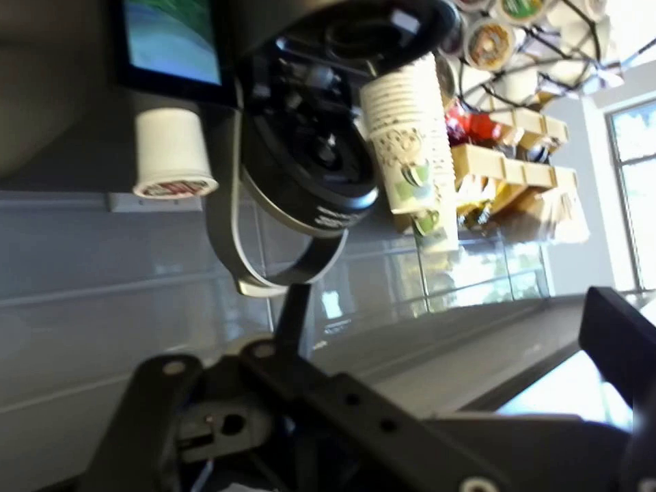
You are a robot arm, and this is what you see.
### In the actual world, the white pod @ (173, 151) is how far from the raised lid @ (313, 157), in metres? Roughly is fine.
0.09 m

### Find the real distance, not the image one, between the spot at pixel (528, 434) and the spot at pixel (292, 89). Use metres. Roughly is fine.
0.31 m

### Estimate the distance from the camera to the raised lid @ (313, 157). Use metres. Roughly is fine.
0.34 m

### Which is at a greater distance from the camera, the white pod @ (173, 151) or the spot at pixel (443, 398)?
the spot at pixel (443, 398)

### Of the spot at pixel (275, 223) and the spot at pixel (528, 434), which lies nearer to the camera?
the spot at pixel (528, 434)

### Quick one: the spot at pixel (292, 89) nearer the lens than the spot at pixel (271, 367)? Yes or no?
no

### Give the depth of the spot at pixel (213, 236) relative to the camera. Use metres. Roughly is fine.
0.36 m

